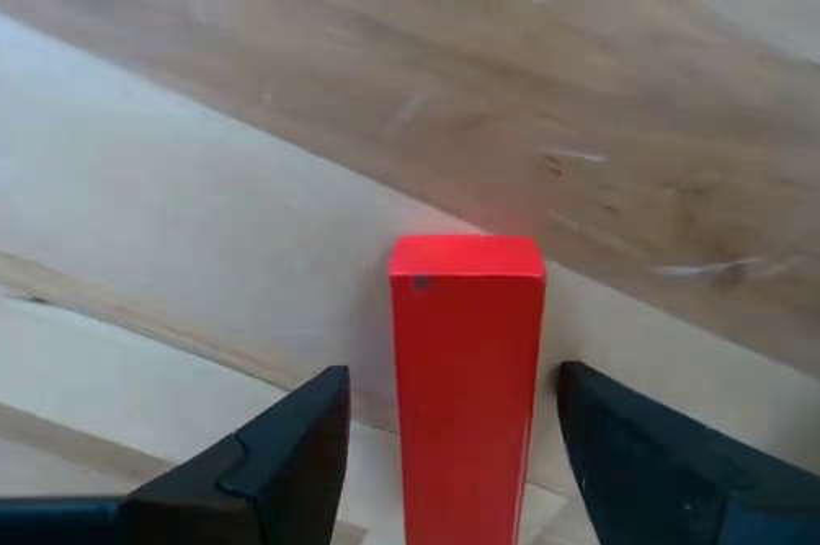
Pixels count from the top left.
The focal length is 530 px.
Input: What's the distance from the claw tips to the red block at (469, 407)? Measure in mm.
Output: Approx. 18 millimeters
